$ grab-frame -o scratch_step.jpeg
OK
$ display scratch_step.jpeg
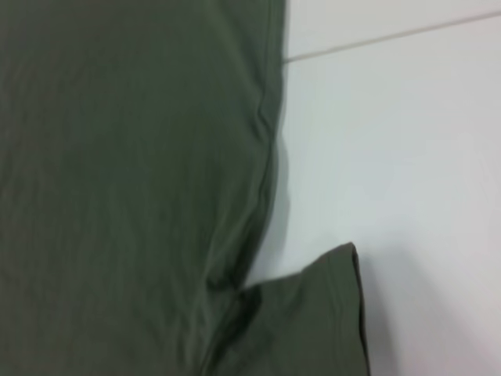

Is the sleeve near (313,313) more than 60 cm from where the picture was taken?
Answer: no
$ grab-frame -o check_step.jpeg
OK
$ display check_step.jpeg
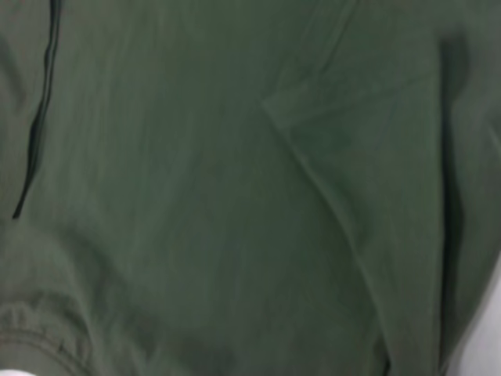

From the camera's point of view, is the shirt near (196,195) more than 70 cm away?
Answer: no
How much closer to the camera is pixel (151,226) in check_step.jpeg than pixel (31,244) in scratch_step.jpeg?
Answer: 8.9 cm
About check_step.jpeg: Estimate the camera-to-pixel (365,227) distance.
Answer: roughly 21.7 cm
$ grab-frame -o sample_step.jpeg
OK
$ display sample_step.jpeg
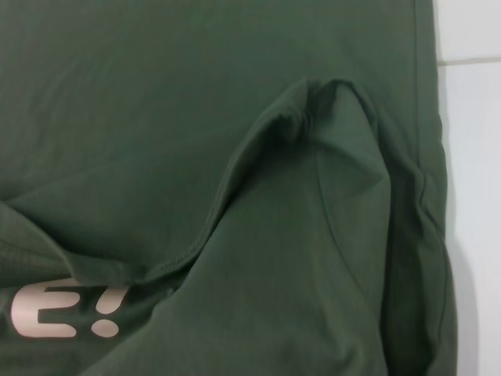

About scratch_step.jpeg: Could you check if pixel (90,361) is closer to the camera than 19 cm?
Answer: no
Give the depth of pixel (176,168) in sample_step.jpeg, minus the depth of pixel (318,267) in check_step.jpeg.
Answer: 7.5 cm
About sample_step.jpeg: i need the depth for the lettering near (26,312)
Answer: roughly 27.1 cm
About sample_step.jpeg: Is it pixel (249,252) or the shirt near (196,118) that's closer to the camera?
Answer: pixel (249,252)
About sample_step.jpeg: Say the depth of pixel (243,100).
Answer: roughly 31.7 cm
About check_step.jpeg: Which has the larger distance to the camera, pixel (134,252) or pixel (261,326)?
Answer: pixel (134,252)
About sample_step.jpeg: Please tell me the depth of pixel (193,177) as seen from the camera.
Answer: roughly 29.4 cm
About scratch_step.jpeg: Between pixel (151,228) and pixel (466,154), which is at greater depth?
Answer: pixel (151,228)
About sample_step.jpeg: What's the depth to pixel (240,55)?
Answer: roughly 34.2 cm
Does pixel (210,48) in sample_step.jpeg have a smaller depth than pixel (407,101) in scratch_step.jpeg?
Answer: no
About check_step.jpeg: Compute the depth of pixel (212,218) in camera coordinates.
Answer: roughly 26.3 cm
